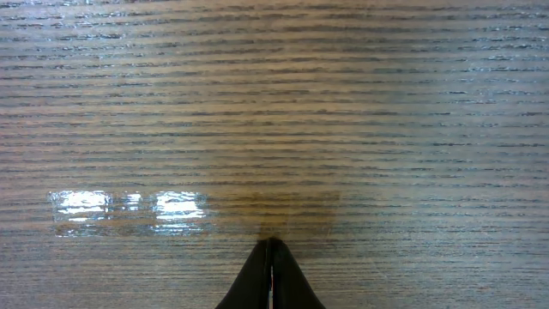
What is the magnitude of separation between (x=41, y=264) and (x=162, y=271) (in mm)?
43

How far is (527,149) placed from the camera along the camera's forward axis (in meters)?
0.083

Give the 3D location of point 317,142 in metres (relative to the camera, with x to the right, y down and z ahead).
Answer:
(0.013, -0.003, 0.081)

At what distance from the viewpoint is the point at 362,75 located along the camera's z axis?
0.240 ft

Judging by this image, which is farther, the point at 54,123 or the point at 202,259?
the point at 202,259

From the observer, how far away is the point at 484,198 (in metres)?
0.090

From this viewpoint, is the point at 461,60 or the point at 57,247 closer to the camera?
the point at 461,60

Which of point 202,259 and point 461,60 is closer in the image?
point 461,60

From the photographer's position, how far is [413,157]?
3.27 inches

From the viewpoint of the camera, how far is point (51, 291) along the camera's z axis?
10.4cm

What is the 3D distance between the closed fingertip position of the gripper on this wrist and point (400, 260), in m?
0.047

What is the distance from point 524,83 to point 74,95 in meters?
0.122

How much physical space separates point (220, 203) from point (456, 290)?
97 mm

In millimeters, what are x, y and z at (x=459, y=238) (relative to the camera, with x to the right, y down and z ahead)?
(65, 29, 96)

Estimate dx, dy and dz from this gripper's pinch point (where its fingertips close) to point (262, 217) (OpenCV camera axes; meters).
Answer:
(-0.003, -0.014, -0.004)

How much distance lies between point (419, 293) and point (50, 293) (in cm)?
14.1

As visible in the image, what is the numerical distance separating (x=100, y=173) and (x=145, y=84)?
32 millimetres

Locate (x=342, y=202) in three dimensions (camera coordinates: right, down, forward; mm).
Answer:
(23, 16, 89)

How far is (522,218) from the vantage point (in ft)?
0.305

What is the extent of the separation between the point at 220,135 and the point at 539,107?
0.295ft

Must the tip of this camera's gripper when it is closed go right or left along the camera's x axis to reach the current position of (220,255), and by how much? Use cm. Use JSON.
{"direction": "left", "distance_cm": 1.8}

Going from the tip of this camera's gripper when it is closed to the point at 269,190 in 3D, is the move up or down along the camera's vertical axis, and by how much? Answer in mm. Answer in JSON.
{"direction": "up", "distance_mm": 23}

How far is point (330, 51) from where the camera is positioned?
71mm

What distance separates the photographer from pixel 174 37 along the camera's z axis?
6.9 cm

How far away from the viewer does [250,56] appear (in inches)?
2.79
